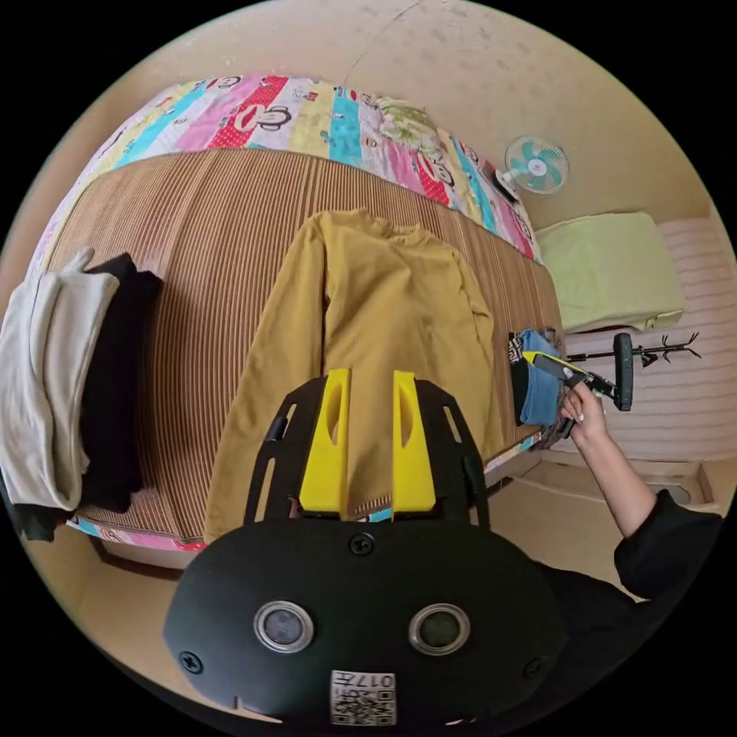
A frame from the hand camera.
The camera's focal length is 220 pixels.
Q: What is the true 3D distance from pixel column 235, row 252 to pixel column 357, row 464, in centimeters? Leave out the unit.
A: 49.2
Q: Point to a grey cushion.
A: No grey cushion in this image.
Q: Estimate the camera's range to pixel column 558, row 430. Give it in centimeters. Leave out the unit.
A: 83.8
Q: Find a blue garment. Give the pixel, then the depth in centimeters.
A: column 538, row 377, 69.5 centimetres
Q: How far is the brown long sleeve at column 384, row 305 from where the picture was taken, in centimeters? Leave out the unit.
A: 46.1
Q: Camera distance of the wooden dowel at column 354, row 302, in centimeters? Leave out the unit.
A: Can't see any wooden dowel.
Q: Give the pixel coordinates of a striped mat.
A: column 206, row 229
